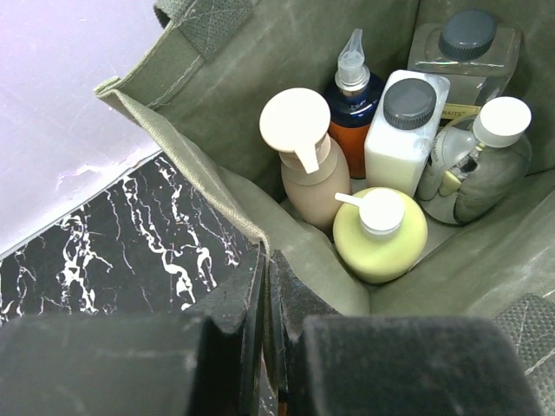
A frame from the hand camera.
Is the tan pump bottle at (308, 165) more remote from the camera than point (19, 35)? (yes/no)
no
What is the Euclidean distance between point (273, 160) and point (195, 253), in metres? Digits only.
0.188
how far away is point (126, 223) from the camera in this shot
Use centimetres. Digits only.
49.0
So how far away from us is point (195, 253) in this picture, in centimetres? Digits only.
44.6
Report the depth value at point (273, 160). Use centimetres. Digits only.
32.6
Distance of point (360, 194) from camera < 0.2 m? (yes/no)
no
